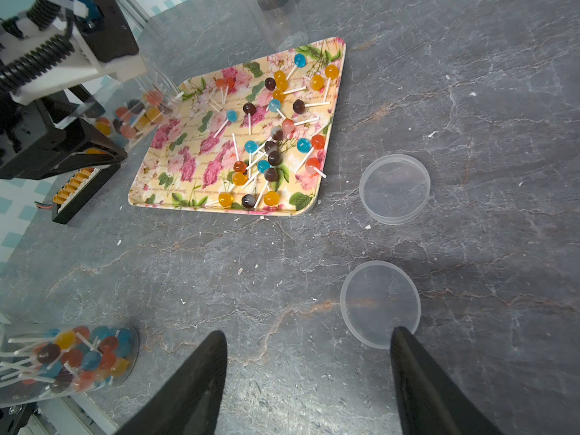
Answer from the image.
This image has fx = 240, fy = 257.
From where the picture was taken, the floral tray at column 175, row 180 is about 34.8 cm away.
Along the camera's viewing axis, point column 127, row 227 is 36.8 cm out.
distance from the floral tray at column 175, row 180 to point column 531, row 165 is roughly 38.0 cm
